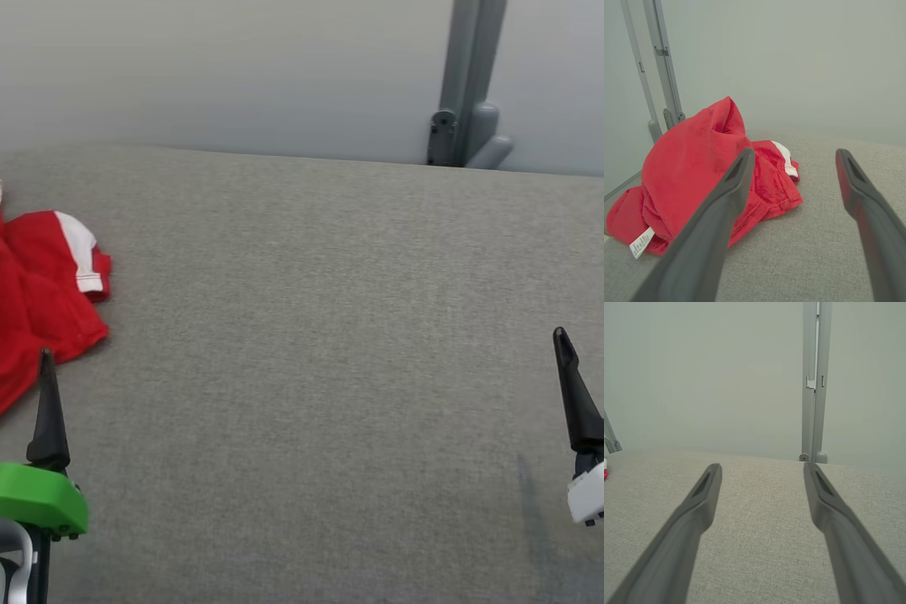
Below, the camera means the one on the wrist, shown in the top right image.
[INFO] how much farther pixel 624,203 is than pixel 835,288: 10.0 centimeters
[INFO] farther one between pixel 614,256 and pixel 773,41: pixel 773,41
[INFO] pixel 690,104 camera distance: 94.7 centimeters
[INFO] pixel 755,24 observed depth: 67.8 centimeters
